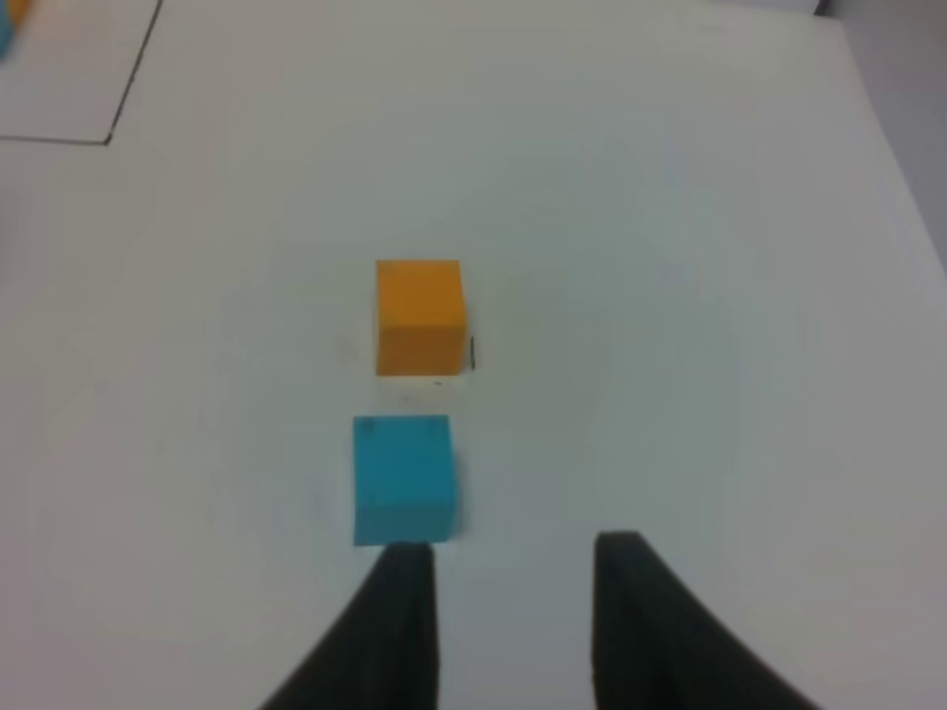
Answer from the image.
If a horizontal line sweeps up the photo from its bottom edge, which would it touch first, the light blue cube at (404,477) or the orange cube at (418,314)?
the light blue cube
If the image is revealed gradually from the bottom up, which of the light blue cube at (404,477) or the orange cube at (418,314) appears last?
the orange cube
